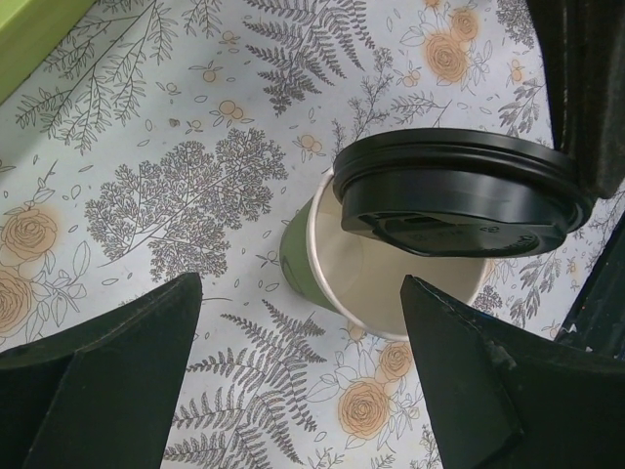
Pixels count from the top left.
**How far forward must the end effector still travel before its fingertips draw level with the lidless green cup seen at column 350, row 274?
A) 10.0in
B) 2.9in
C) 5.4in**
B

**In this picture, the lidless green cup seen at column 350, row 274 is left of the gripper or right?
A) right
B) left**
A

